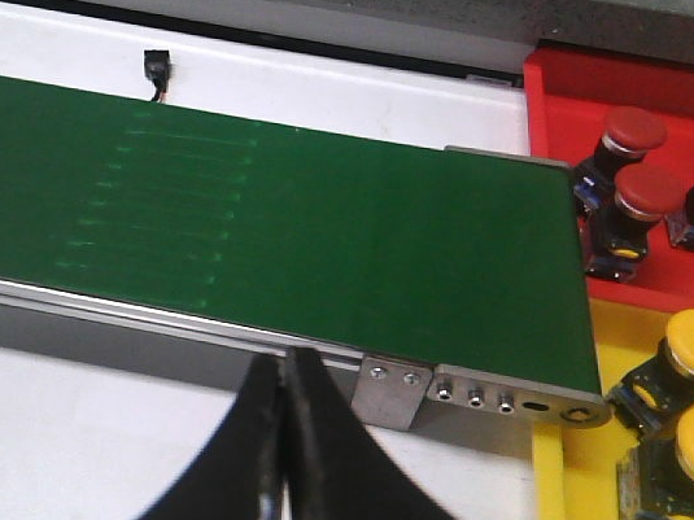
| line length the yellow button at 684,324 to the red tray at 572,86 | 27.7cm |
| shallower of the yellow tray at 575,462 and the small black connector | The yellow tray |
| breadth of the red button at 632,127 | 3.5cm |
